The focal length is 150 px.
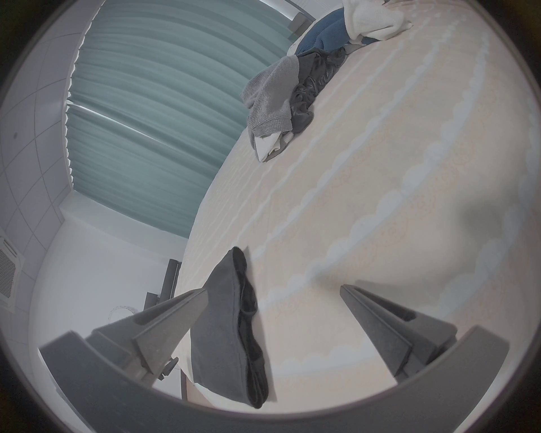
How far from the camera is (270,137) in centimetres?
26.1

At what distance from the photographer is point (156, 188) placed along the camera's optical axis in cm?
169.4

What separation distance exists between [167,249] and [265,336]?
272.4 cm

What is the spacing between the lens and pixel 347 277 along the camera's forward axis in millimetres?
101

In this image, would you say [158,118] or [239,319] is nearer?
[239,319]

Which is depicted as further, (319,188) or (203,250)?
(203,250)

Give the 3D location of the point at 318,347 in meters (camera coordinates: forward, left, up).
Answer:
(0.090, -0.039, -0.106)

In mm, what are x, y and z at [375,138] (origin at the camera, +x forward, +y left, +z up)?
(117, -106, 78)

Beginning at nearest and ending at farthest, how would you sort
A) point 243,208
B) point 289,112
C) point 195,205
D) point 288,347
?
point 288,347 < point 289,112 < point 243,208 < point 195,205

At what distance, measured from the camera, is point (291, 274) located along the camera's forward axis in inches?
5.86

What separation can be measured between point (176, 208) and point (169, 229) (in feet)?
1.946

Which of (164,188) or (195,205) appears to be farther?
(195,205)

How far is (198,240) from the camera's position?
0.732 meters

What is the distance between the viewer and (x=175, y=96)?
98.8cm

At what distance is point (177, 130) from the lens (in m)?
1.242

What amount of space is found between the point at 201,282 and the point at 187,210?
1963 mm

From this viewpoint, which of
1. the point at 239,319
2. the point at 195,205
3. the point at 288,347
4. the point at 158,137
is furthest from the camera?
the point at 195,205

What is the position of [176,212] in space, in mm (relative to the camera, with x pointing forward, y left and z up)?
(2057, 1464, 58)

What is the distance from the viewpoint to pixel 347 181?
132 millimetres

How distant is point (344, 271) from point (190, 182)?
201.3 centimetres

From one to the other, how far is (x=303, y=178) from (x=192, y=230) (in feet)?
4.050

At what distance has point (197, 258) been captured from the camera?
596mm

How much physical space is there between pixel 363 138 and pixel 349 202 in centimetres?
7.7
